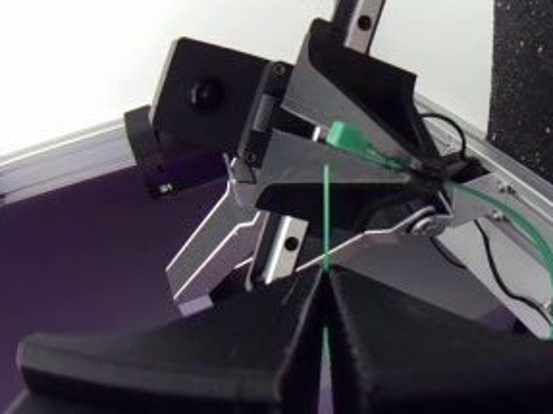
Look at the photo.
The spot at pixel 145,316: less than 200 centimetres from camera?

yep

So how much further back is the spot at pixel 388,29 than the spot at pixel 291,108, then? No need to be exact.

~49 centimetres

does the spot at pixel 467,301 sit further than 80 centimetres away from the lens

yep

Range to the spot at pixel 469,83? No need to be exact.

~49 centimetres

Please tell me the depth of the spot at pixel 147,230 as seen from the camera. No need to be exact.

~182 centimetres

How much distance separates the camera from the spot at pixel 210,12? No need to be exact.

~68 centimetres

